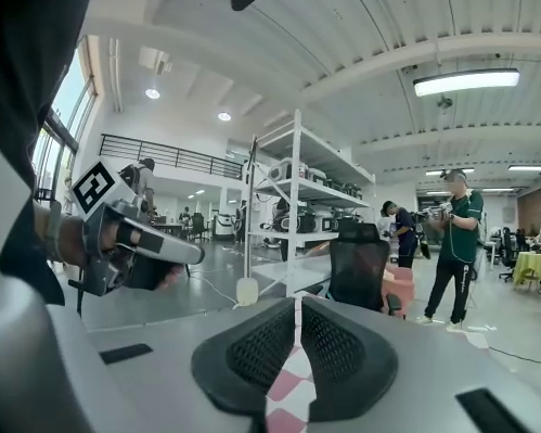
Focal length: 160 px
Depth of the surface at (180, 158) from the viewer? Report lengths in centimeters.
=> 600.8
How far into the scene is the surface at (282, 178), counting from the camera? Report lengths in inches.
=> 54.7
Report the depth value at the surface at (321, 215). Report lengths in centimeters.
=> 168.7
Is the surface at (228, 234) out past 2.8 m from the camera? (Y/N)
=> Y
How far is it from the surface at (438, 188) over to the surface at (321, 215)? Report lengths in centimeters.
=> 558.8
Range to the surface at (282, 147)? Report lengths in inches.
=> 61.4
